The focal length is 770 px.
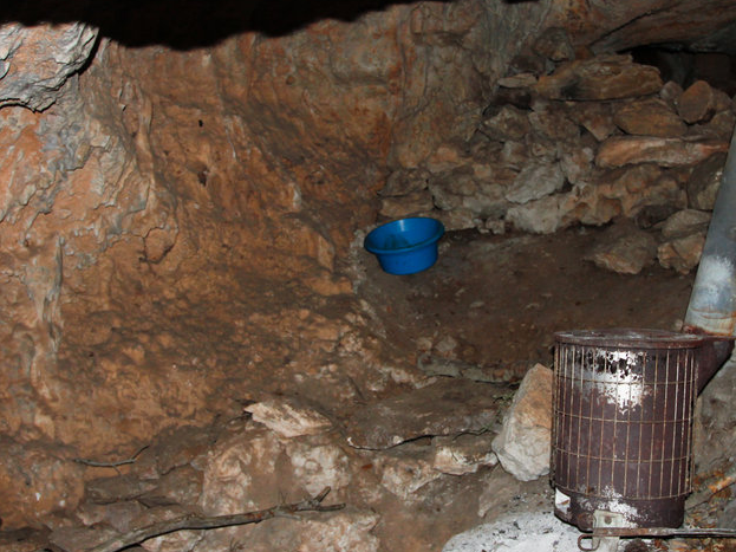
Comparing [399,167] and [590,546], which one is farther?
[399,167]

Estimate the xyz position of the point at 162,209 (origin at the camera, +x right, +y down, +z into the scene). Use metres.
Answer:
(-1.43, -0.46, 5.55)

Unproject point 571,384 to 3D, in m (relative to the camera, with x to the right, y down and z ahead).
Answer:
(1.03, 0.55, 3.84)

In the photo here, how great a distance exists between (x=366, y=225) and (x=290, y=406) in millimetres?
2285

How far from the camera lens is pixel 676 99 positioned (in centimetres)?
711

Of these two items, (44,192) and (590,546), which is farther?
(44,192)

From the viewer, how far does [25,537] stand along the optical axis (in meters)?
4.84

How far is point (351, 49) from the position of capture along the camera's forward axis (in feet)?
22.6

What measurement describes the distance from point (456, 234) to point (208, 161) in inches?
102

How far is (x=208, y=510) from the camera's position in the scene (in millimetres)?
5039

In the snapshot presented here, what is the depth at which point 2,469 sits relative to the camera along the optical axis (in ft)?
16.1

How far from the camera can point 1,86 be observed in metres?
4.02

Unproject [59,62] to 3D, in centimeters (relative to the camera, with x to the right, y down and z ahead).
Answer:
(-157, -109, 410)

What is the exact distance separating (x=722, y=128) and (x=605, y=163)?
42.9 inches

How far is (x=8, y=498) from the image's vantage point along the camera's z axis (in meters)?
4.91

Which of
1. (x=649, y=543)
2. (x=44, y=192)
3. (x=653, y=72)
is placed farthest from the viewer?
(x=653, y=72)

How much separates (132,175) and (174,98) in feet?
2.79

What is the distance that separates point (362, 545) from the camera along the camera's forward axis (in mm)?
4941

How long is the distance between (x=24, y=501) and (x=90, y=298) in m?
1.31

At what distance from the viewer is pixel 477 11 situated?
280 inches

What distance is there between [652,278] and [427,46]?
2.94 m

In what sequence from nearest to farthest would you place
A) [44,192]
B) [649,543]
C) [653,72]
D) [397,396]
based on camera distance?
[649,543]
[44,192]
[397,396]
[653,72]
